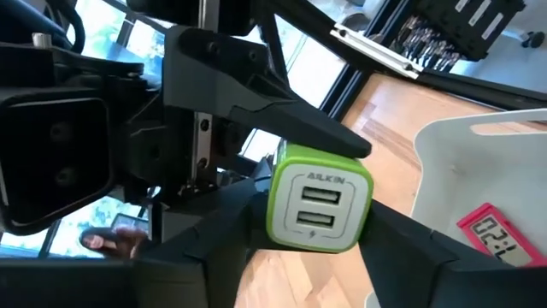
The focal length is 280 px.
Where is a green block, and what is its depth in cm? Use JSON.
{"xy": [318, 208], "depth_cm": 8.8}
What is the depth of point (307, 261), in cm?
46.2
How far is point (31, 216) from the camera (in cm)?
9.9
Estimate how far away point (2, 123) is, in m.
0.087
